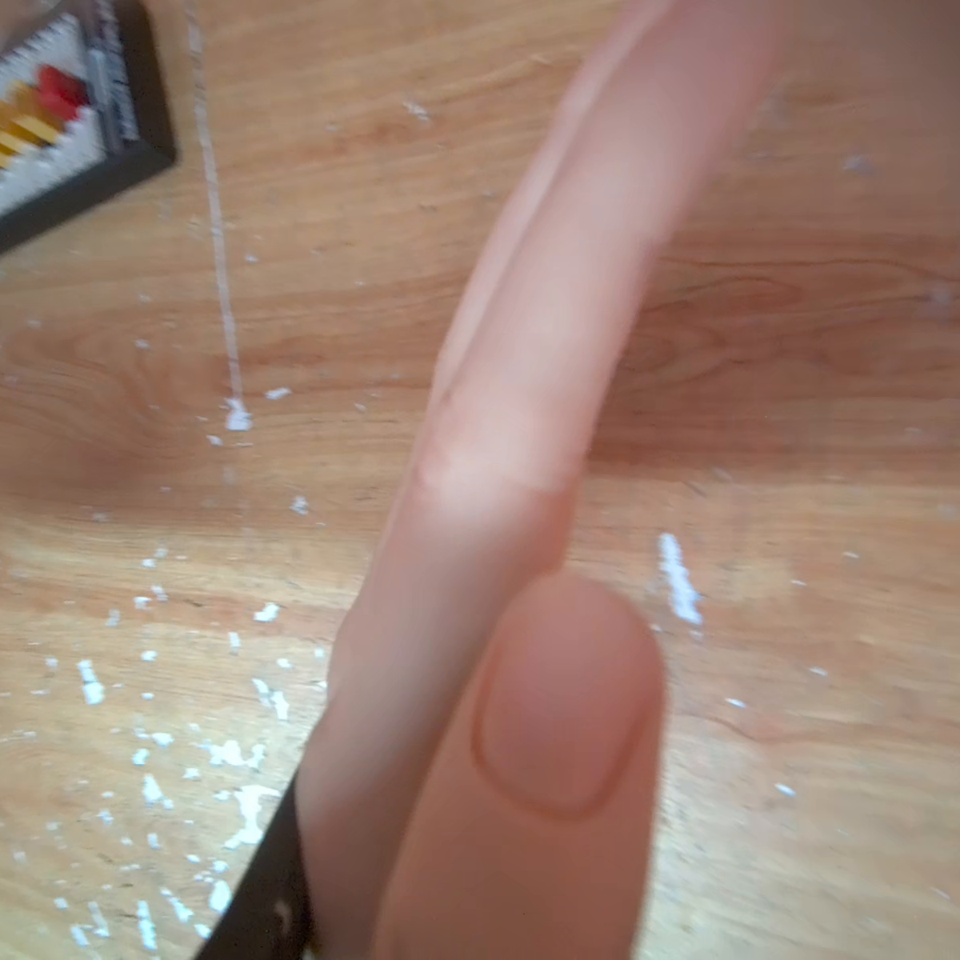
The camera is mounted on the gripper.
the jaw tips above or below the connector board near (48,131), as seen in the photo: Below.
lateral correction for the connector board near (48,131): Left.
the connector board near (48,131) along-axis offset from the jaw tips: 20.1 cm.
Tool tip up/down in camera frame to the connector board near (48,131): Up.
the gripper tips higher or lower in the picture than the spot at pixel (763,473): Lower.
